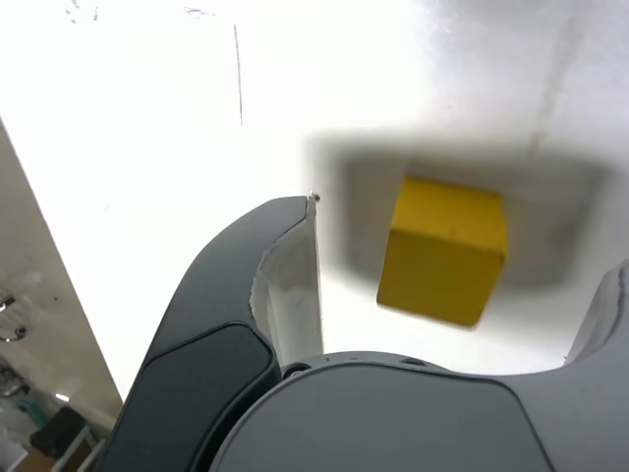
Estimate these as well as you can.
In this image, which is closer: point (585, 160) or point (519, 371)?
Point (585, 160)

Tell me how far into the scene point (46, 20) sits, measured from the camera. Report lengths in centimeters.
18.2 centimeters

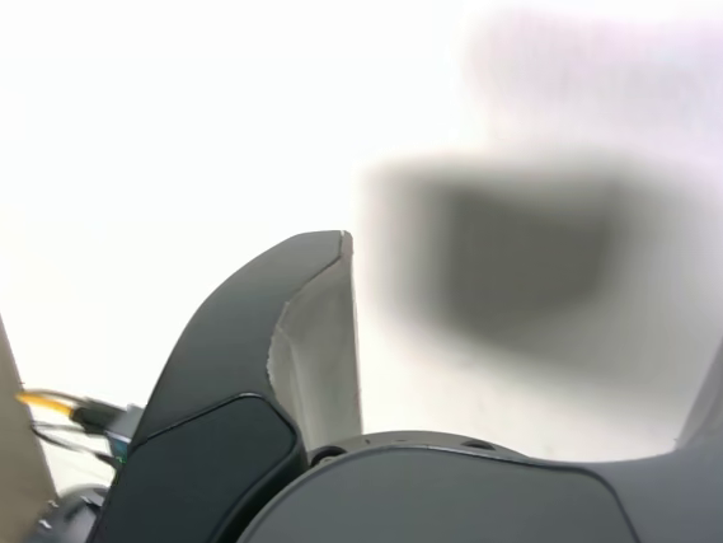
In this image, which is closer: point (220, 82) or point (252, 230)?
Point (220, 82)

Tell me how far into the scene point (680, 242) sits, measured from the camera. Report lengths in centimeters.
21.6 centimeters

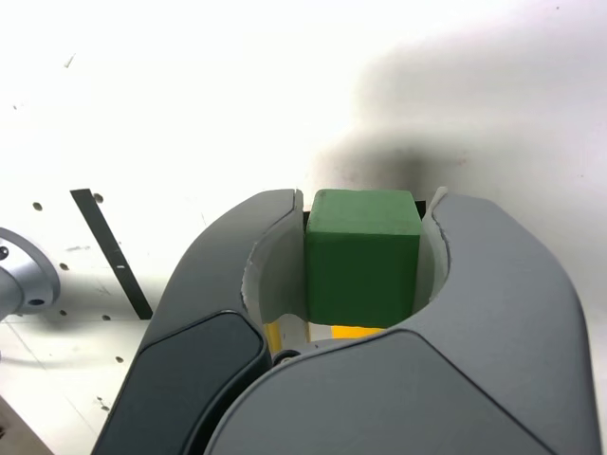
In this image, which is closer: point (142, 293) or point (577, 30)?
Point (577, 30)

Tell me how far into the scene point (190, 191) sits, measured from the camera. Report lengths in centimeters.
29.6 centimeters

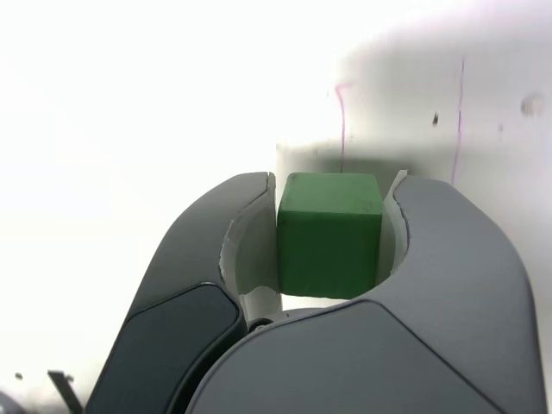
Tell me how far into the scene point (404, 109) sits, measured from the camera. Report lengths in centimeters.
18.0 centimeters

